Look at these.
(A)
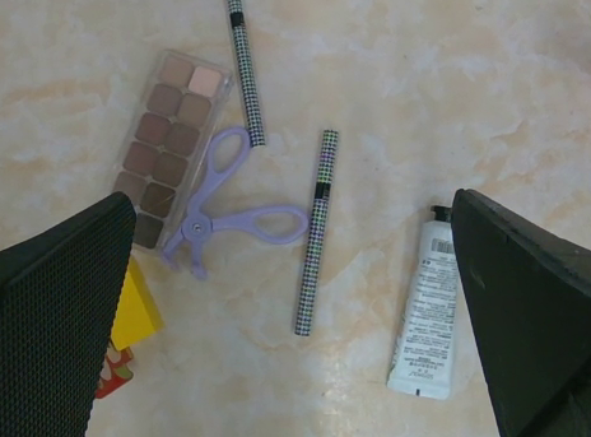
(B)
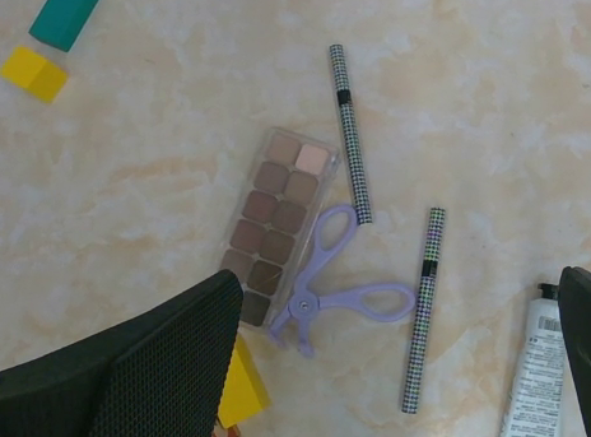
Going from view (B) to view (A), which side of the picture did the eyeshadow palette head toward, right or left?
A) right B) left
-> B) left
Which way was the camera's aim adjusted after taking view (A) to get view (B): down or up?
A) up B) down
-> A) up
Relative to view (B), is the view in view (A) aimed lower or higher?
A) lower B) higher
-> A) lower
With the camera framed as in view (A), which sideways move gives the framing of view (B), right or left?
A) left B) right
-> A) left
